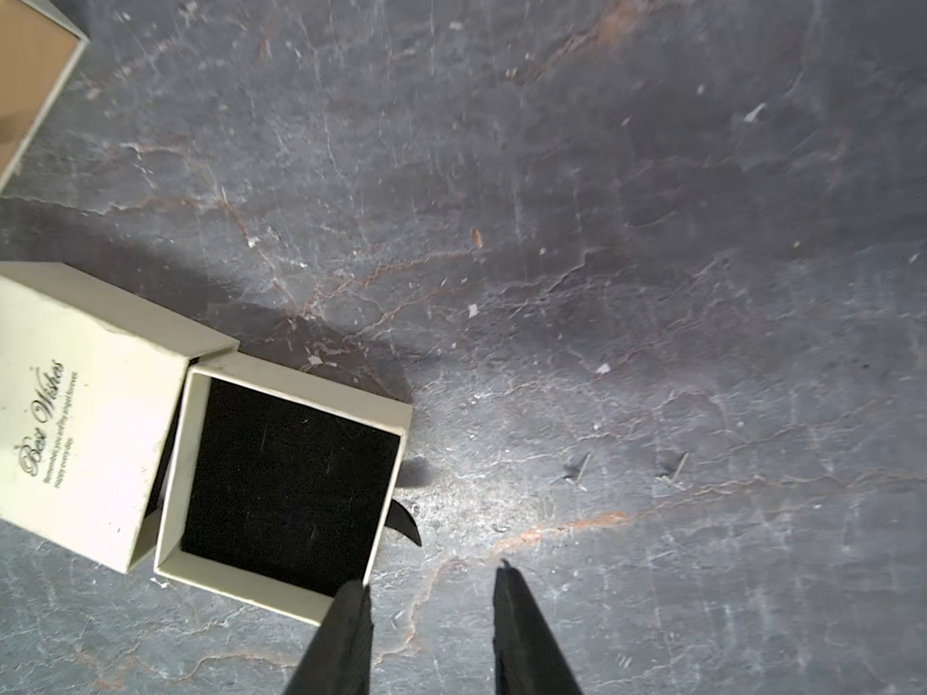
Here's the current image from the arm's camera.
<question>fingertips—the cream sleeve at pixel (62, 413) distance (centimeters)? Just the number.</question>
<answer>14.1</answer>
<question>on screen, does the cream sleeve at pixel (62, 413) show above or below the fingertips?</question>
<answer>above</answer>
